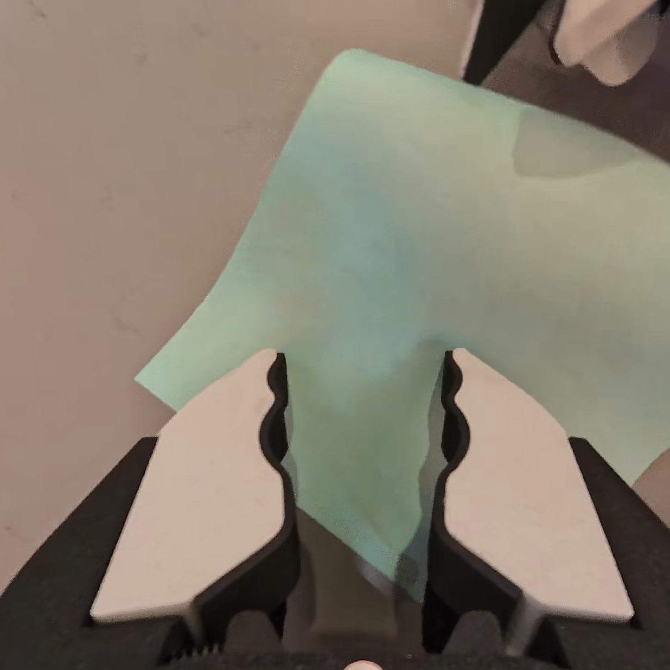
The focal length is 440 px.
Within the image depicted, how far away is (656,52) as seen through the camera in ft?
0.60

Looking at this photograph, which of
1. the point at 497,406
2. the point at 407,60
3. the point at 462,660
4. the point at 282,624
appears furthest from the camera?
the point at 407,60

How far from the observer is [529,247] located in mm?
158

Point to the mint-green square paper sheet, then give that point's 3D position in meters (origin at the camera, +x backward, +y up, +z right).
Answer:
[469,294], at (-0.154, 0.013, 0.049)

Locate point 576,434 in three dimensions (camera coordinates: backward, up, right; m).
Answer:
(-0.142, -0.036, 0.085)

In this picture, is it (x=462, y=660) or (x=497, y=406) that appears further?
(x=497, y=406)

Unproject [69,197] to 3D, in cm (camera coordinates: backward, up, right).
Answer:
(-16.1, 4.3, -8.7)

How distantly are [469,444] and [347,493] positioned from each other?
0.210ft

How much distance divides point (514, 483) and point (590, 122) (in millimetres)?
163

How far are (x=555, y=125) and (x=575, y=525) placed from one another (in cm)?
15.8

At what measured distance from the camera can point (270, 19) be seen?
18.2 cm

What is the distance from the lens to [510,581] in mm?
58

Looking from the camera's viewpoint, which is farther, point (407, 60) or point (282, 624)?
point (407, 60)

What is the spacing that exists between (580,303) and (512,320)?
2.6cm

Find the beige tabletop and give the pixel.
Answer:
[18,148]

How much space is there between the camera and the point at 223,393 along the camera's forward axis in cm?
10.6

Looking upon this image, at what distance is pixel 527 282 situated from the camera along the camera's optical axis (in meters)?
0.15

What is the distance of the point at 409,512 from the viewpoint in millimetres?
135

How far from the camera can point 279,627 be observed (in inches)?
4.91
